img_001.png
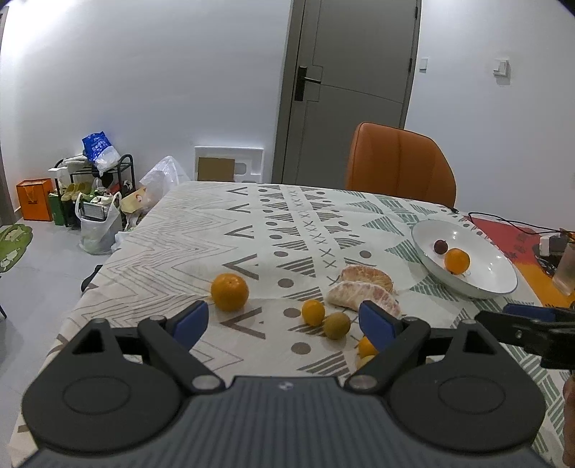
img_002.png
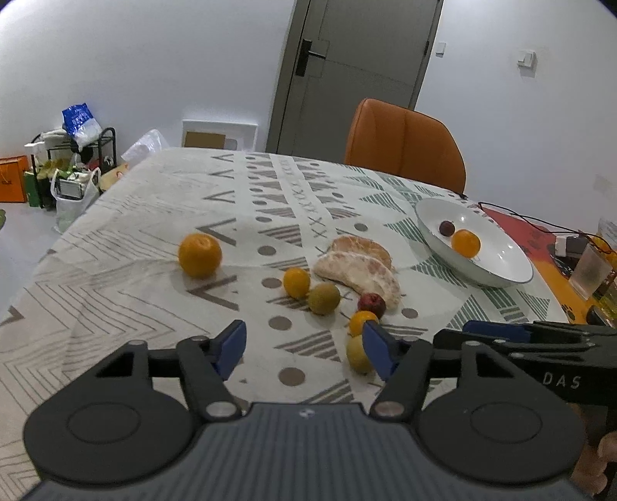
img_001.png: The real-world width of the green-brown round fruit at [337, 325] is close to 0.03 m.
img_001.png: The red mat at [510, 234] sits 0.59 m from the camera.
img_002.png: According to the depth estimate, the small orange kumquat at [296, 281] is 0.24 m from the camera.
